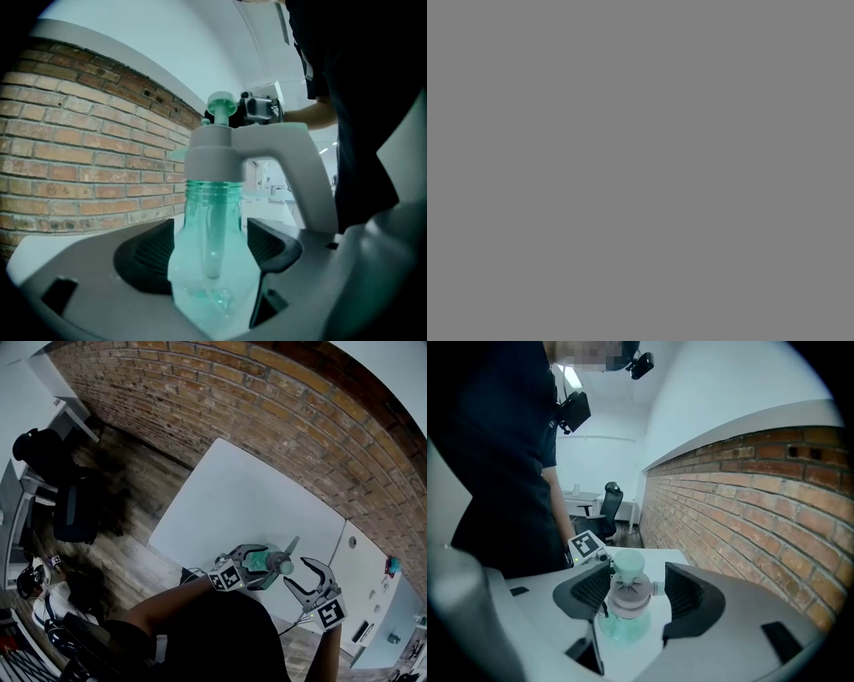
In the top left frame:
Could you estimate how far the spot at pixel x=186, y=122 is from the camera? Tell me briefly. It's about 610 mm away.
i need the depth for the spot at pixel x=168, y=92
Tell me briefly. Close to 474 mm.
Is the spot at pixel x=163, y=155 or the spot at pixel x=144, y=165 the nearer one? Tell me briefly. Going with the spot at pixel x=144, y=165.
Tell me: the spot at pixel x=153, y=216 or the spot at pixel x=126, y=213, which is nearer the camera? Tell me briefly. The spot at pixel x=126, y=213, by the look of it.
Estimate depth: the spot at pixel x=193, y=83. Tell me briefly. It's 454 mm away.
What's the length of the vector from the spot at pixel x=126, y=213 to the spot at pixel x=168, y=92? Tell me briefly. Roughly 654 mm.
